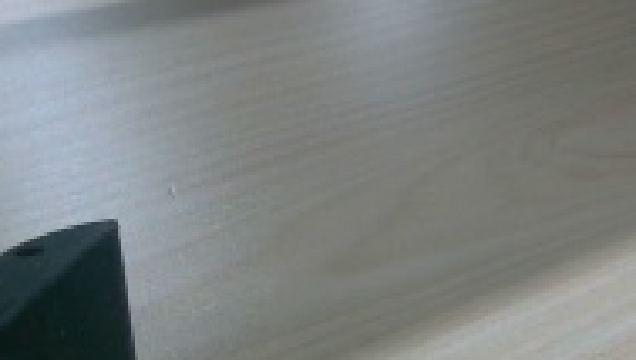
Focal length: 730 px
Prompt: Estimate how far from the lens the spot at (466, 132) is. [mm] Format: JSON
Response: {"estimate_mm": 314}

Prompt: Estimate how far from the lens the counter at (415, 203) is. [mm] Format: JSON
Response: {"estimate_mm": 276}

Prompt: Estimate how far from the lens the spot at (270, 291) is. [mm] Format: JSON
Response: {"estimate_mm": 242}

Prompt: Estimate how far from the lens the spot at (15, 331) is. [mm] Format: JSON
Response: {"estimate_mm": 73}

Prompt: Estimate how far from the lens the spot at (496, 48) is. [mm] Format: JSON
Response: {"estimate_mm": 381}

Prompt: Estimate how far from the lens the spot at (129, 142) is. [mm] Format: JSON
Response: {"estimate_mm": 316}

